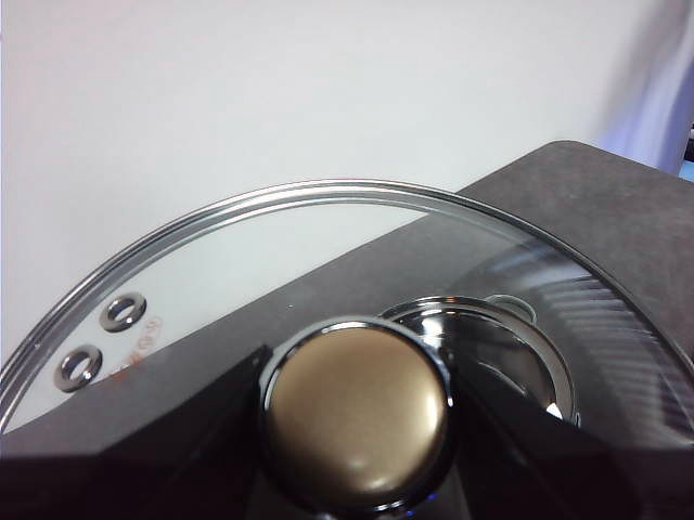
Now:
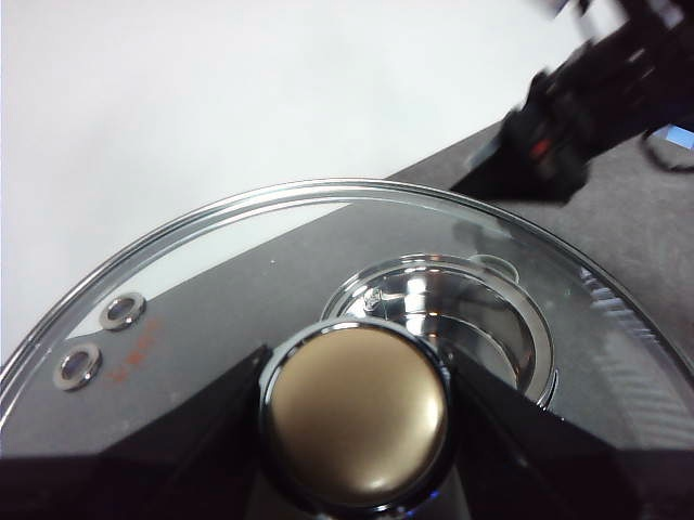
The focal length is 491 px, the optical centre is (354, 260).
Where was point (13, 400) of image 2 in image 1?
moved
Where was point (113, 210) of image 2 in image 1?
hidden
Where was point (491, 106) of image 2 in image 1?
[502, 146]
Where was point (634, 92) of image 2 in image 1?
moved
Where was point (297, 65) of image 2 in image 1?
[315, 113]
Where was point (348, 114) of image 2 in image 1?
[364, 157]
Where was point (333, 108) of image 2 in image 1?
[349, 152]
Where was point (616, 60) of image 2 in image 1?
moved
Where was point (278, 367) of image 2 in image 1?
moved
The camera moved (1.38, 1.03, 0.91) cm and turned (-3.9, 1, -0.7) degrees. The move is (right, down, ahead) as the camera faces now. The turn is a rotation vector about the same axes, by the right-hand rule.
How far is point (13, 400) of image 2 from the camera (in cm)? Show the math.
In image 1: it moved, so can't triangulate
Estimated depth ≈ 16.3 cm
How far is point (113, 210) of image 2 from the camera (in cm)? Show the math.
In image 1: hidden, so can't triangulate
Estimated depth ≈ 66.6 cm
